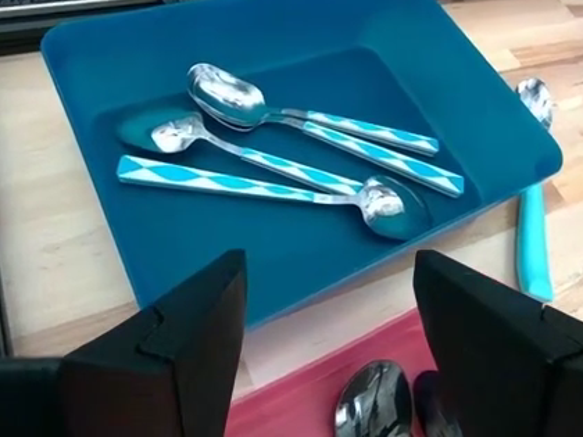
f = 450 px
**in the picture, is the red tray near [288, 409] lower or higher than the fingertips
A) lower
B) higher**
A

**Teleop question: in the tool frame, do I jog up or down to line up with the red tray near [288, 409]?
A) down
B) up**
A

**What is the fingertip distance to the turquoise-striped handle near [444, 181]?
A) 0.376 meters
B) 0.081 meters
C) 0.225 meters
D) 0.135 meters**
C

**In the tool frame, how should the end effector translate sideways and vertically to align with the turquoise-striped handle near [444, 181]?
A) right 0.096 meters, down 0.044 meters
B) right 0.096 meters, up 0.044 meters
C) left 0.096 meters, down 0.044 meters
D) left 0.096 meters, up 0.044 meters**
A

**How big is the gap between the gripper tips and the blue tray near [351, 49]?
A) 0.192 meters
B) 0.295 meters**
B

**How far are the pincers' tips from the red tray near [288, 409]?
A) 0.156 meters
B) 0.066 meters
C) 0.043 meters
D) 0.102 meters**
A

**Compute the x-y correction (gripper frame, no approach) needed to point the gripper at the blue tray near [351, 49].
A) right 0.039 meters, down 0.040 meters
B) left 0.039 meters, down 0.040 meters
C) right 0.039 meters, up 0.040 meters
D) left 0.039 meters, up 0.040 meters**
C

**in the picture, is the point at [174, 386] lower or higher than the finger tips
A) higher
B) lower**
B

